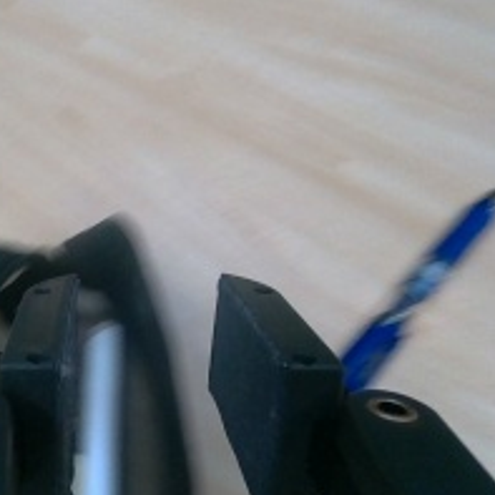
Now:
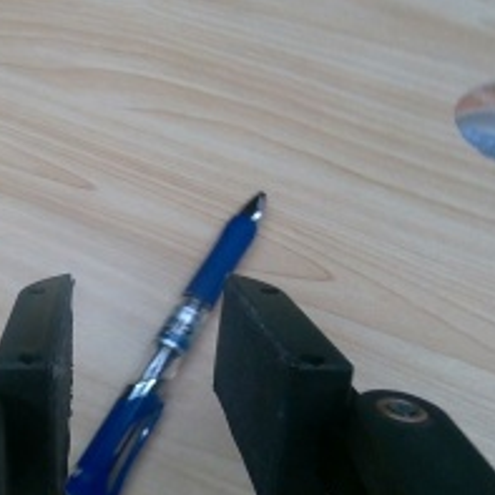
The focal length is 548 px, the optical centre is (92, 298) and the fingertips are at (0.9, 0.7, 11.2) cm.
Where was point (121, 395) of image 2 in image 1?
[372, 322]
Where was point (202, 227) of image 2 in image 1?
[444, 206]
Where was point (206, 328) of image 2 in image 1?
[450, 283]
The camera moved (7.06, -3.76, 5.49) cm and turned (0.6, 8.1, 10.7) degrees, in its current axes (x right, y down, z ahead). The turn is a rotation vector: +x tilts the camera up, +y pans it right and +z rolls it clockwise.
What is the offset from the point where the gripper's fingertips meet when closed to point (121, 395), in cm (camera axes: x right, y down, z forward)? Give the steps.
Same point in image 1: (372, 322)
Lens distortion: small
Without the rotation = (372, 322) rotated by (-0.6, -8.1, -10.7) degrees = (281, 284)
Parallax in x = 281 - 121 = 160 px
Pixels from centre = 281 - 92 = 189 px
Depth = (focal length · move right - pixels from centre · move ahead) / parallax = (548 · 7.06 - 189 · 5.49) / 160 = (3868.88 - 1037.61) / 160 = 2831.27 / 160 = 17.7 cm
Right of the camera = (x - centre x) · depth / focal length = (121 - 92) · 17.7 / 548 = 0.9 cm
Down from the camera = (y - centre y) · depth / focal length = (395 - 298) · 17.7 / 548 = 3.1 cm
Offset = (right, down, depth) - fingertips = (0.9, 3.1, 17.7) - (0.9, 0.7, 11.2) = (0.0, 2.4, 6.5) cm
Between the fingers? no
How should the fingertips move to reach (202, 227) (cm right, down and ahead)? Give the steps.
Same point in image 1: (444, 206)
Lens distortion: small
Without the rotation = (444, 206) rotated by (-0.6, -8.1, -10.7) degrees = (323, 166)
Parallax in x = 323 - 202 = 121 px
Pixels from centre = 323 - 92 = 231 px
Depth = (focal length · move right - pixels from centre · move ahead) / parallax = (548 · 7.06 - 231 · 5.49) / 121 = (3868.88 - 1268.19) / 121 = 2600.69 / 121 = 21.5 cm
Right of the camera = (x - centre x) · depth / focal length = (202 - 92) · 21.5 / 548 = 4.3 cm
Down from the camera = (y - centre y) · depth / focal length = (227 - 298) · 21.5 / 548 = -2.8 cm
Offset = (right, down, depth) - fingertips = (4.3, -2.8, 21.5) - (0.9, 0.7, 11.2) = (3.4, -3.5, 10.3) cm
Between the fingers? no
